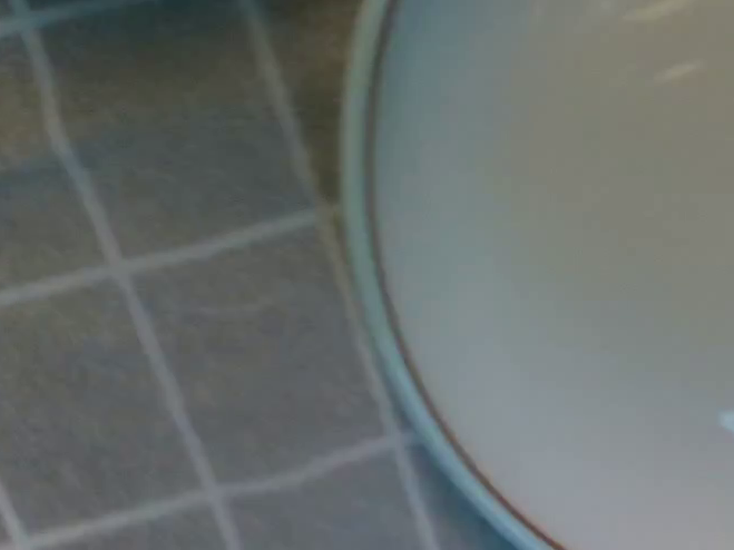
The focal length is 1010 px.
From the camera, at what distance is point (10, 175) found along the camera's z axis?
0.642 ft

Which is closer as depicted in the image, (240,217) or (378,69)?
(378,69)

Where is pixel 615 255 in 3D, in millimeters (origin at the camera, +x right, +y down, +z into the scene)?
(48, -4, 190)

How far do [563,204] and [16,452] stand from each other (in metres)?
0.116

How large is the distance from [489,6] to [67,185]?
8.4 cm

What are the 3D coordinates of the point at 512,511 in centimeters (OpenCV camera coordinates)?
(2.8, 4.5, 19.2)

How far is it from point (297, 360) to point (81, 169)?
53 millimetres

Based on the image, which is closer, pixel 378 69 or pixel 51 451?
pixel 378 69

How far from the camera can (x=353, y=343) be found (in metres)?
0.202

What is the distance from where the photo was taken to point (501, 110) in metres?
0.183

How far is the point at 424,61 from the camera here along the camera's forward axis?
17.7cm

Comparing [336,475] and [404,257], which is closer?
[404,257]

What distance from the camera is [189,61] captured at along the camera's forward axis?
0.190 metres

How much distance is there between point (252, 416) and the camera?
0.674ft

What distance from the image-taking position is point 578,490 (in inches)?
7.65

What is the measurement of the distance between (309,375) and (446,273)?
0.122ft

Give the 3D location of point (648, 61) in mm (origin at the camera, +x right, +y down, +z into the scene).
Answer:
(52, -40, 182)

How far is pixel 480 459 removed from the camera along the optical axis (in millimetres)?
191

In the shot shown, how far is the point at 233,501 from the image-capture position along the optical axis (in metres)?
0.210

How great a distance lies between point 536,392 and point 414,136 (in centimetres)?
5.4

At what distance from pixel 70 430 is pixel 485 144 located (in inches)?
3.85
